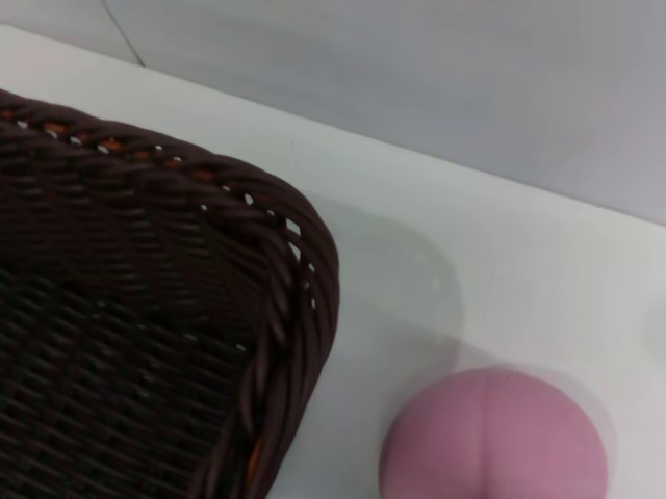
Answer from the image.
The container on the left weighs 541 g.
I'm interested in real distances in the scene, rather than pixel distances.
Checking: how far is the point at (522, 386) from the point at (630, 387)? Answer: 3.7 centimeters.
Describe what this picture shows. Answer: A dark brown woven basket sits on a white surface beside a smooth pink object with a crease down its middle.
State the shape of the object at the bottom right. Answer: Rounded, with a crease
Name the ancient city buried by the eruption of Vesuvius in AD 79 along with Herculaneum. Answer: Pompeii
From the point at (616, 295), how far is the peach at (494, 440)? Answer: 7.4 centimeters.
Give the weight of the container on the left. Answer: 541 g
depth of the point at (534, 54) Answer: 20.1 centimeters.
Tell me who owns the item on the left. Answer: Can't tell from the photo
